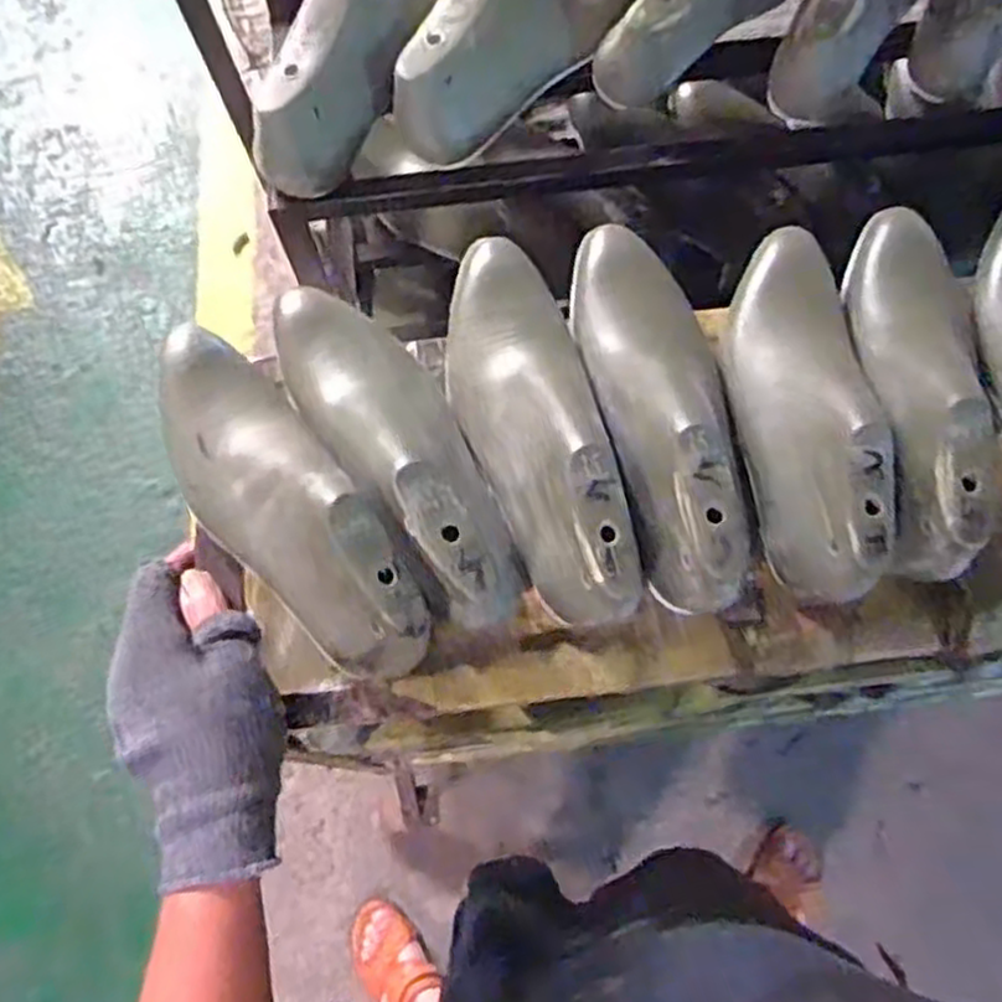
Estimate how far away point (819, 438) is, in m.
0.466
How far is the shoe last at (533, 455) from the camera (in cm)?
49.3
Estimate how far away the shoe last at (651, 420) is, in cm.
51.1
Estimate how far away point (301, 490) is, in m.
0.446
